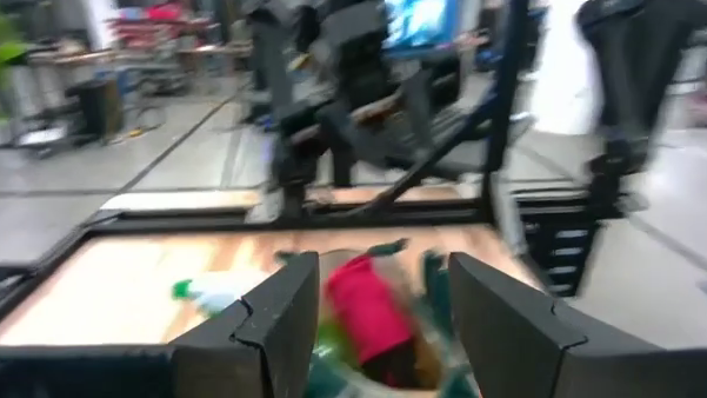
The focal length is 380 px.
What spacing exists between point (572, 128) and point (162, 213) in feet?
12.73

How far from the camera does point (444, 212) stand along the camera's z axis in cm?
73.0

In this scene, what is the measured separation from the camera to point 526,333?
68mm

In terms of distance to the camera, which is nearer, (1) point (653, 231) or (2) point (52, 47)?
(1) point (653, 231)

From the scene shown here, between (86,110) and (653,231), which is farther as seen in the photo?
(86,110)

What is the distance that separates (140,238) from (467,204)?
2.002ft

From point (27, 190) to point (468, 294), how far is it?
3.50 m

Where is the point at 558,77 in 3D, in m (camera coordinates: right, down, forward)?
(1.895, -1.128, 3.523)

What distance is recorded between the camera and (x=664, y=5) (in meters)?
0.59

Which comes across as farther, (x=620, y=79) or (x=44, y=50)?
(x=44, y=50)

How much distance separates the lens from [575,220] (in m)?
0.74

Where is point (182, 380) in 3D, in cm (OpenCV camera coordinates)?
(-1.7, 1.8, 3.6)

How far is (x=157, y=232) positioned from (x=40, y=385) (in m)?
0.73

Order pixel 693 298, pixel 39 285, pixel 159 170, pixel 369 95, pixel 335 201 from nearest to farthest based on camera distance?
pixel 369 95 < pixel 39 285 < pixel 335 201 < pixel 693 298 < pixel 159 170

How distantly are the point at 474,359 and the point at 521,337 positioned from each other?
2.3 centimetres

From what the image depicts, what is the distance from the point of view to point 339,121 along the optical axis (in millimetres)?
396

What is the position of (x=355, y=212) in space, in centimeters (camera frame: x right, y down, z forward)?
(0.4, 2.5, 71.3)

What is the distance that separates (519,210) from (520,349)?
0.73 meters

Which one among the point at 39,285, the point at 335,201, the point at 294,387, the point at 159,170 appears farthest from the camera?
the point at 159,170

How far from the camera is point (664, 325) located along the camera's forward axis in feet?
5.47

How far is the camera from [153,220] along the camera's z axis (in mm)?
707

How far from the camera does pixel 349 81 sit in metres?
0.38

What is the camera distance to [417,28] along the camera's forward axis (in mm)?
1219
